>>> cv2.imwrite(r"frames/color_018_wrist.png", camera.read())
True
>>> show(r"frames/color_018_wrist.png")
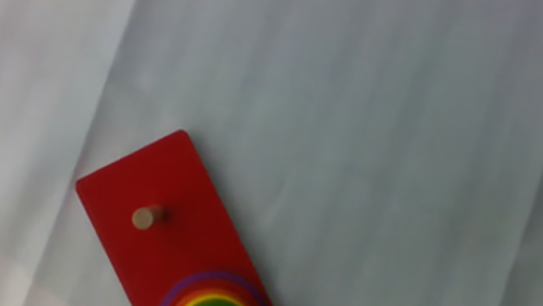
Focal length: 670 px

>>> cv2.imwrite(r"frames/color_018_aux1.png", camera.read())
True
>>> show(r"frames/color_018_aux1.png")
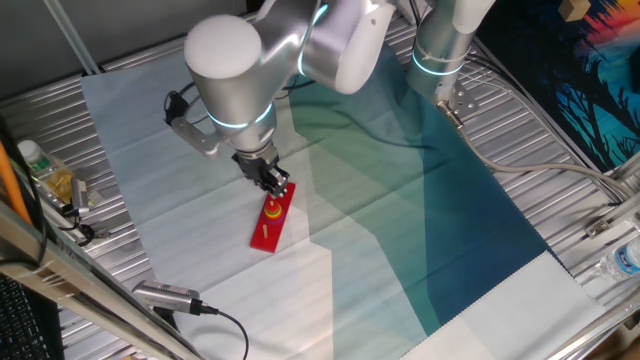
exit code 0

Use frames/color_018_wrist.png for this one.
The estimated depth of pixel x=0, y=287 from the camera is 308 mm.
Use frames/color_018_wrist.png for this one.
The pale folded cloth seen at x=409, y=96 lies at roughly 339 mm from the camera.
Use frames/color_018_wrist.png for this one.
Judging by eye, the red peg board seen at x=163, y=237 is 308 mm from the camera.
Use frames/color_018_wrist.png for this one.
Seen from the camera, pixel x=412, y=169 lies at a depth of 336 mm.
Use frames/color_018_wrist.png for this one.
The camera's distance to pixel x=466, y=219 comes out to 337 mm.
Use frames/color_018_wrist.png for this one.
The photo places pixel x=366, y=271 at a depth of 329 mm.
